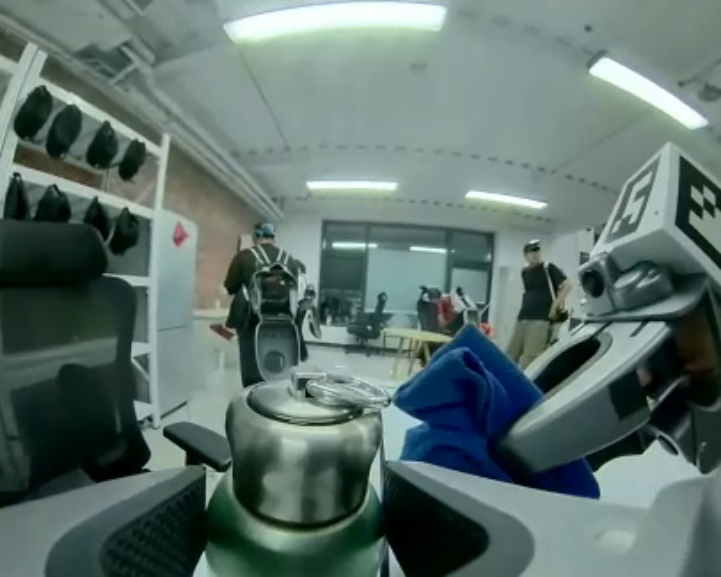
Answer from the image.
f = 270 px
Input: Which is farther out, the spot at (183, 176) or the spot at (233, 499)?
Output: The spot at (183, 176)
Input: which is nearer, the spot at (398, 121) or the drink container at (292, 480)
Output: The drink container at (292, 480)
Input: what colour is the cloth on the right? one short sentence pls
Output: The cloth is blue.
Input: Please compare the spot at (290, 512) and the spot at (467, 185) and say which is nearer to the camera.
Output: The spot at (290, 512)
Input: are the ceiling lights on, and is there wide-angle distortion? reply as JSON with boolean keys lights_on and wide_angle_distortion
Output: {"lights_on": true, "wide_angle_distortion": true}
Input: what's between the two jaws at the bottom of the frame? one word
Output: Bottle
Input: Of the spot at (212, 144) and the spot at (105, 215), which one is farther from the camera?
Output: The spot at (212, 144)
